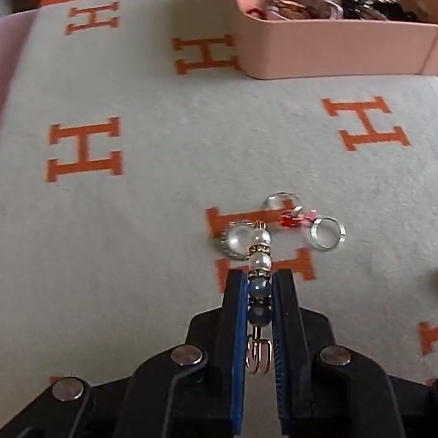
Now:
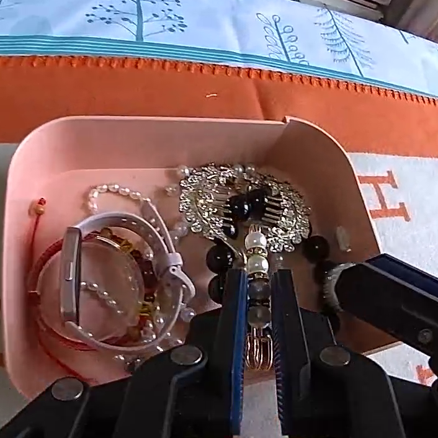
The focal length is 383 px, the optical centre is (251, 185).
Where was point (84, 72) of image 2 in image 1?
out of view
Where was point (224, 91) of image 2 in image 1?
out of view
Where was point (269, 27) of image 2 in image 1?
out of view
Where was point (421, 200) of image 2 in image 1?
out of view
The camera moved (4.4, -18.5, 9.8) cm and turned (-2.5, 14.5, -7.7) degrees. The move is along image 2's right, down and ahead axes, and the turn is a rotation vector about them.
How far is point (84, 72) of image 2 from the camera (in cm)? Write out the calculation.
Match in image 1: out of view, so can't triangulate
Depth ≈ 23.6 cm
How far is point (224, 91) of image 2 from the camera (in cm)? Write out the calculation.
Match in image 1: out of view, so can't triangulate
Depth ≈ 27.1 cm
